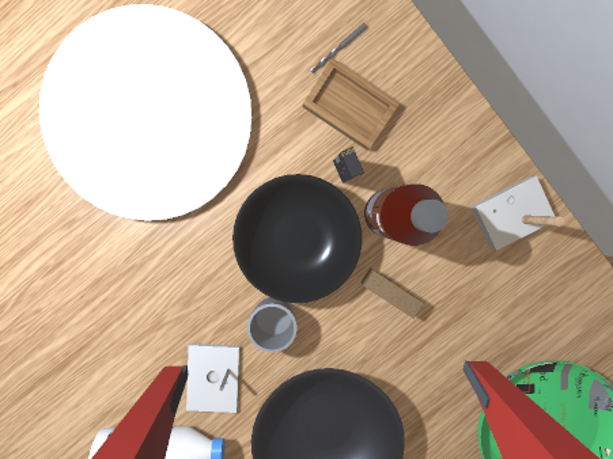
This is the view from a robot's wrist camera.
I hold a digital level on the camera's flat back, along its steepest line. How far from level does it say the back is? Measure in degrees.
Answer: 4
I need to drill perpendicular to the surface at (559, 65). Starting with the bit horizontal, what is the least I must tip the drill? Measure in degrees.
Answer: 0
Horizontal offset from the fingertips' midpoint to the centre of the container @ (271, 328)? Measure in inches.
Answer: 4
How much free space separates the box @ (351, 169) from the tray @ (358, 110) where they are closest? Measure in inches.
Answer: 1
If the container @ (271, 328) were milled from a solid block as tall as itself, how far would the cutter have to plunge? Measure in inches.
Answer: 2
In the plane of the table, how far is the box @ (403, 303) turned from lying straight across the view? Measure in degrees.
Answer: 33
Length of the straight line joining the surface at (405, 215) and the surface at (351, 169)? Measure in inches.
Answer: 3
